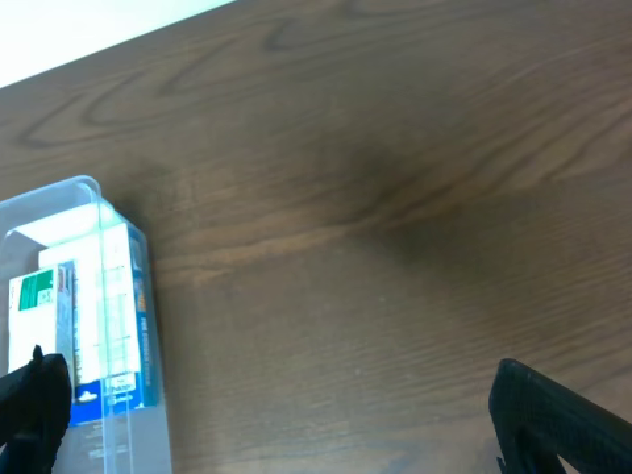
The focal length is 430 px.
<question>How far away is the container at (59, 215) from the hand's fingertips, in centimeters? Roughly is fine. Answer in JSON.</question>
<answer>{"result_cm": 37}</answer>
